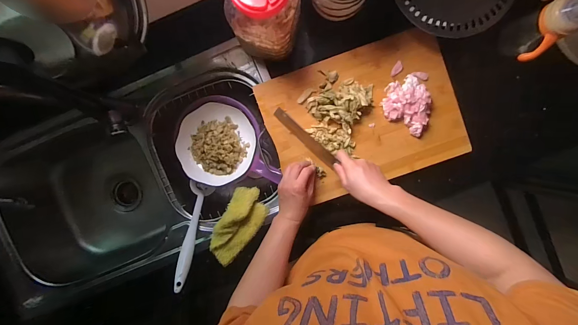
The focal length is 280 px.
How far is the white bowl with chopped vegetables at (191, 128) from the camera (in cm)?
65.6
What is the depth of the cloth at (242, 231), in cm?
63.3
